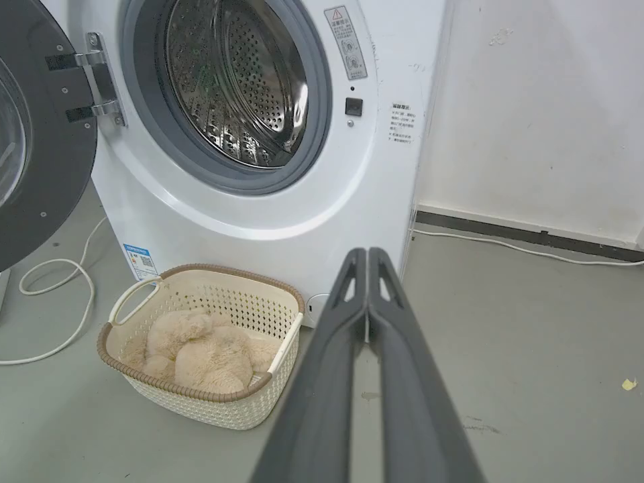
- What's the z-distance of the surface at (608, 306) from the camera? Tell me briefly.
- Measured from the camera, the surface at (608, 306) is 0.740 metres away.
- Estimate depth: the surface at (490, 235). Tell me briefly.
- From the viewpoint of this photo, the surface at (490, 235) is 0.978 metres away.
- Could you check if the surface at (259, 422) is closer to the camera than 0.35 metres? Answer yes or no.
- no
